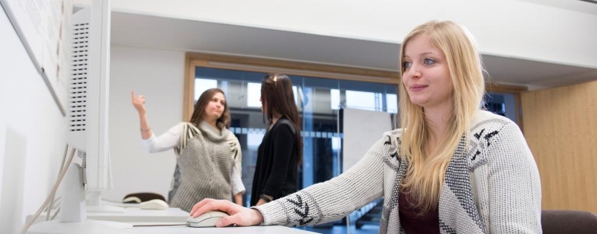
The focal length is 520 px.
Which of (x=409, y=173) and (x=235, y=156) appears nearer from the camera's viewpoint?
(x=409, y=173)

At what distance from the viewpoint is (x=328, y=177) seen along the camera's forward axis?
194 inches

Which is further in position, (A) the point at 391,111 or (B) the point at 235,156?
(A) the point at 391,111

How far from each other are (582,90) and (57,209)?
16.9 ft

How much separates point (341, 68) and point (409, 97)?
3.54m

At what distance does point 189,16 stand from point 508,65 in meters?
2.93

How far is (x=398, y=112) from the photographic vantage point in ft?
5.04

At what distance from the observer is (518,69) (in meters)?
4.96

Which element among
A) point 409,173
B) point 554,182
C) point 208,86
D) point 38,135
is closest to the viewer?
point 409,173

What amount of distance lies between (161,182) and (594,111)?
13.5ft

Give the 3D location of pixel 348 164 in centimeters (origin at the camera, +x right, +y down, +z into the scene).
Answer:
(45, 42, 469)

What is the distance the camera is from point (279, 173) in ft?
7.73

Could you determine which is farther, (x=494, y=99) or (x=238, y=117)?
(x=494, y=99)

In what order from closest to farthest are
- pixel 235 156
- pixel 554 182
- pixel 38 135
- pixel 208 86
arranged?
pixel 38 135
pixel 235 156
pixel 208 86
pixel 554 182

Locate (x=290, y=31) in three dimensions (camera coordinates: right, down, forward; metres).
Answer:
(-0.06, -0.64, 3.88)

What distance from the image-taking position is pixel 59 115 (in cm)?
248

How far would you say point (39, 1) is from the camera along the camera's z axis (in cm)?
150

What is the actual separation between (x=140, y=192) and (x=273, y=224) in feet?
9.20

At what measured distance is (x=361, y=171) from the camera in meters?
1.33

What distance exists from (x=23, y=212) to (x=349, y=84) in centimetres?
384

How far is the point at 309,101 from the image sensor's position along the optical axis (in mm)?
4922

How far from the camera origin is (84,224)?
96 centimetres

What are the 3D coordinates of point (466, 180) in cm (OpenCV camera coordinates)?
(37, 14, 115)
